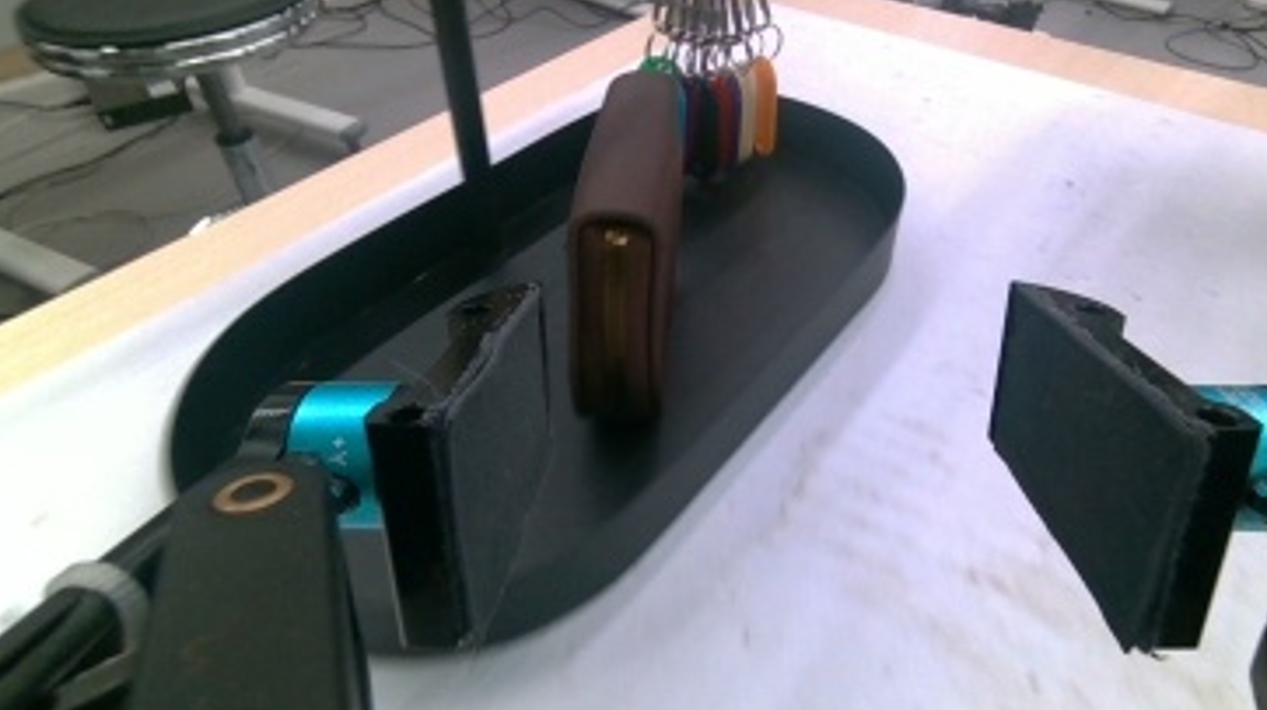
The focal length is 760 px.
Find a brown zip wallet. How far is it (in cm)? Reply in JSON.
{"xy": [628, 197], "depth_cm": 19.7}
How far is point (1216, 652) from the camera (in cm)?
19.9
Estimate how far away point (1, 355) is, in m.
0.289
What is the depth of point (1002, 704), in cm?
18.9
